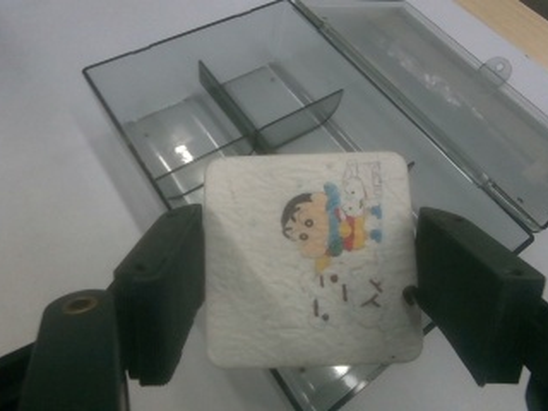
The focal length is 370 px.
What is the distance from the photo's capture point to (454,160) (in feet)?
0.569

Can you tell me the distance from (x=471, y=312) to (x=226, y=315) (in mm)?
50

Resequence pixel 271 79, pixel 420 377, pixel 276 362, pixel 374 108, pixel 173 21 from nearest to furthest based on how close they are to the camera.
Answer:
pixel 276 362
pixel 420 377
pixel 374 108
pixel 271 79
pixel 173 21

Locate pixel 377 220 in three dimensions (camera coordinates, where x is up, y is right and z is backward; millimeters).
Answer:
(-3, 24, -86)

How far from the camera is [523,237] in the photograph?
0.159 m

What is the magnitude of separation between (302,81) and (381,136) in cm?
6.4

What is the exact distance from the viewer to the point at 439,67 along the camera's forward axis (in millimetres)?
268

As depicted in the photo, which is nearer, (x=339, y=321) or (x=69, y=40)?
(x=339, y=321)

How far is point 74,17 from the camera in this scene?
0.844 ft

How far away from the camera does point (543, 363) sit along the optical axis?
0.195ft

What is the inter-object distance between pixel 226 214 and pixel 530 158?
9.14 inches

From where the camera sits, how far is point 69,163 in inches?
8.05

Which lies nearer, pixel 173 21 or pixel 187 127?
pixel 187 127

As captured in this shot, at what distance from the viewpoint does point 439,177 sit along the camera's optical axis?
8.20 inches

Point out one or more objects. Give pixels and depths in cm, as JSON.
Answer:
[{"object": "cartoon-printed white square", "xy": [312, 257], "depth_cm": 8.5}]

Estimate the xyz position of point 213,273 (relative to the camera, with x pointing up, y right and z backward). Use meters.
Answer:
(-0.016, -0.014, -0.086)

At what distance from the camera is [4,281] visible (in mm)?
172
